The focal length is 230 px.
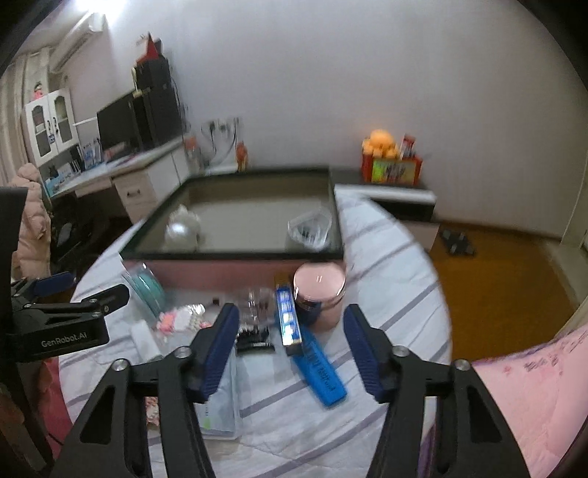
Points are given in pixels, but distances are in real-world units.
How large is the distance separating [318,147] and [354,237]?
117.3 centimetres

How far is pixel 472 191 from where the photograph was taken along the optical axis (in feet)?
4.077

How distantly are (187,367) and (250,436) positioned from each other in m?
0.120

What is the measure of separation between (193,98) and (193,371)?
1.604 meters

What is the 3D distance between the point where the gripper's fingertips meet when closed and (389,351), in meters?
0.067

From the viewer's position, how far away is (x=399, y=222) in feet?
3.591

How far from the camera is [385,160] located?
1070 millimetres

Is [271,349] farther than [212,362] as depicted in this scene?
Yes

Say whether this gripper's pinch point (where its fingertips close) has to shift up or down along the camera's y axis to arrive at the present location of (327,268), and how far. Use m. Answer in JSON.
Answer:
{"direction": "up", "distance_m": 0.021}

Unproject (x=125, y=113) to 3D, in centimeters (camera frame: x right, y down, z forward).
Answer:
(-113.3, -95.8, 103.6)

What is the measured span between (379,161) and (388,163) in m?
0.056

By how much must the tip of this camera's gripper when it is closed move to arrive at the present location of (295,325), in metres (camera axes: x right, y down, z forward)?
(0.003, 0.023, 0.048)

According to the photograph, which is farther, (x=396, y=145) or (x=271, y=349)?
(x=396, y=145)

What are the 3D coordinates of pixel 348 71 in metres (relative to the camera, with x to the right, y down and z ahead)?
(0.335, -1.020, 0.946)

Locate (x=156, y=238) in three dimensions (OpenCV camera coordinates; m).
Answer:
(-0.213, -0.022, 0.319)

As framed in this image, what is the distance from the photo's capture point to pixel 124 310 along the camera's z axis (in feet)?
0.766

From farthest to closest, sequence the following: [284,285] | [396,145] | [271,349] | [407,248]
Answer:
1. [396,145]
2. [407,248]
3. [284,285]
4. [271,349]

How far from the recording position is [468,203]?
1.313m

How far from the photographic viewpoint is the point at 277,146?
1.322 metres

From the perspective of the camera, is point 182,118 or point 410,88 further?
point 182,118

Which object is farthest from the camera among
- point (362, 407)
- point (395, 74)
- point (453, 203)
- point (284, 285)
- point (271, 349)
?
point (453, 203)

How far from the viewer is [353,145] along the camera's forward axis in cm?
124.8

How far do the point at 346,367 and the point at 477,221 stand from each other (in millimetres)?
1957

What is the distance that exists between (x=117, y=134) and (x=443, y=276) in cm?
240.9

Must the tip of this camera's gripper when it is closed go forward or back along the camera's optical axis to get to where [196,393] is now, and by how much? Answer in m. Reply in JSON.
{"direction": "back", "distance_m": 0.069}

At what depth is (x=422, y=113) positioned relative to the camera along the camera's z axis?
1.014 meters
